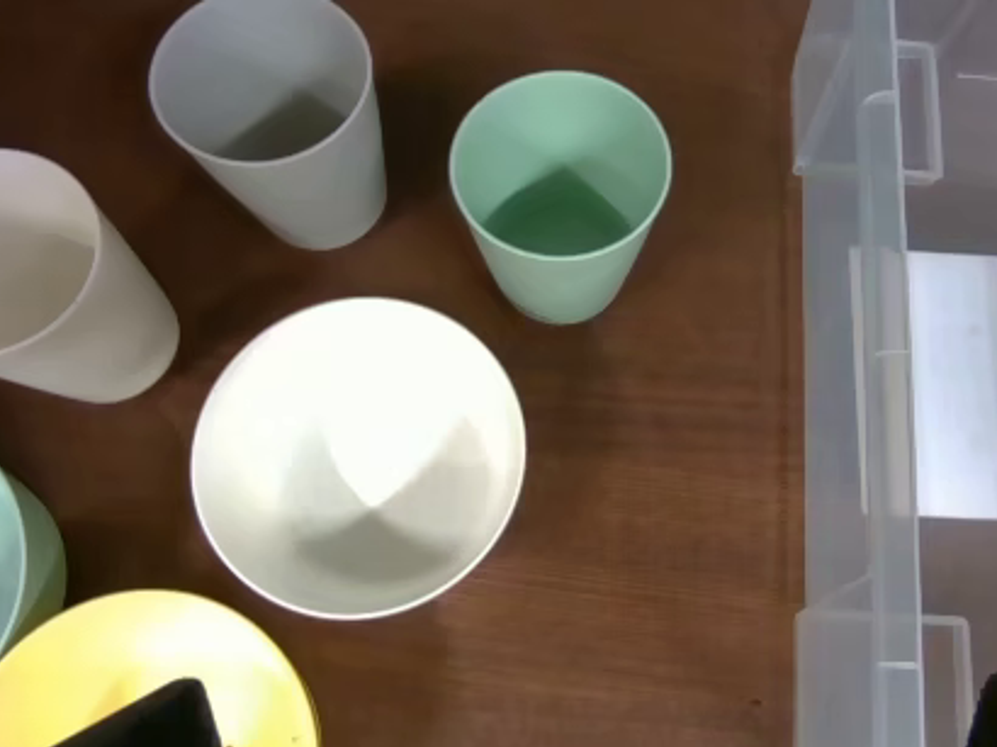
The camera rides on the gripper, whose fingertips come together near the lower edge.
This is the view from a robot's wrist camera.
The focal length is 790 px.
tcp to the green cup located at x=562, y=156 along the approach axis, how far
(Unit: centimetres)
27.6
tcp to the white cup located at x=6, y=283 along the approach axis, how far
(Unit: centimetres)
22.7
tcp to the white bowl located at x=363, y=436 along the approach axis, how far
(Unit: centimetres)
22.7
tcp to the yellow bowl located at x=147, y=636 along the approach axis, how far
(Unit: centimetres)
15.4
